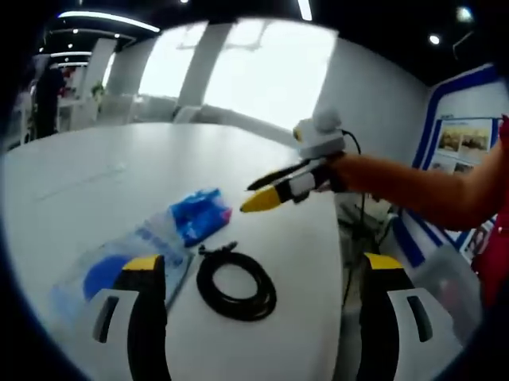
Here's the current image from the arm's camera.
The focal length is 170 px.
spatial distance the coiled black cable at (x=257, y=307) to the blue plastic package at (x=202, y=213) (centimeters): 19.1
